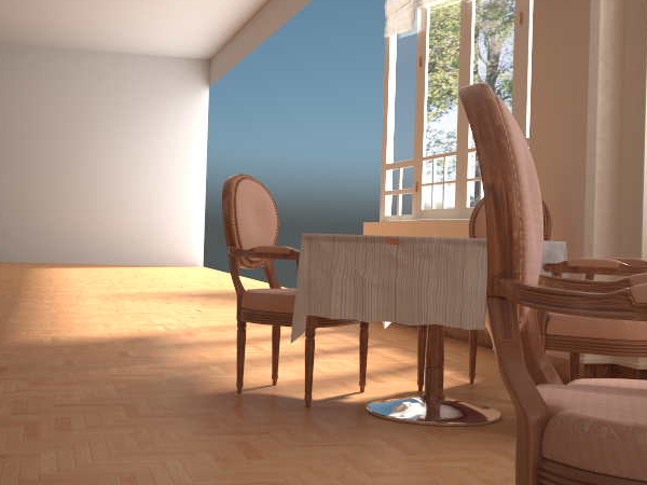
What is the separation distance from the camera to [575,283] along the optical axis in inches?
69.0

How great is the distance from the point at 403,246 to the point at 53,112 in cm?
1528

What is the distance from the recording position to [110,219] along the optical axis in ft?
58.5

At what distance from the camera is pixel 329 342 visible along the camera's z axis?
19.9 feet

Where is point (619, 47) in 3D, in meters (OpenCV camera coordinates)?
(1.34, -0.88, 4.36)

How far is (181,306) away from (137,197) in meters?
9.85

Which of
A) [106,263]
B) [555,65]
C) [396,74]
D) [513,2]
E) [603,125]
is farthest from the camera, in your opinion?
[106,263]

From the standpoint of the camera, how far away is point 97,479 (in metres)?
2.55

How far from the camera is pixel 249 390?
408cm

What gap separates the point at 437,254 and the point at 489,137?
1.90 m

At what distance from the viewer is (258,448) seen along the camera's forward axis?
299 centimetres

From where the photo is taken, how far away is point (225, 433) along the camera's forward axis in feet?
10.5

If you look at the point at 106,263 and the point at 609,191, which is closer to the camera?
the point at 609,191

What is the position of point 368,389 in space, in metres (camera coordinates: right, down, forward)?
(0.20, 0.65, 4.24)

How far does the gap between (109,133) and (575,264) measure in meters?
15.5

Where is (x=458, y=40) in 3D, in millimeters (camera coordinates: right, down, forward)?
(983, -1472, 6970)

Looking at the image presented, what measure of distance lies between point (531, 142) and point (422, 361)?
4.43 ft

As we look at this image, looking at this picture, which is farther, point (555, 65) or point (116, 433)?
point (555, 65)

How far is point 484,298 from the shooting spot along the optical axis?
10.6 ft

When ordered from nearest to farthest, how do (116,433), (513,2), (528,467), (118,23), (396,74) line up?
(528,467), (116,433), (513,2), (396,74), (118,23)

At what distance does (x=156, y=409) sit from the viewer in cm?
359

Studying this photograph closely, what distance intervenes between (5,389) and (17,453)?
114 cm

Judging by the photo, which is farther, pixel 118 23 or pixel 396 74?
pixel 118 23
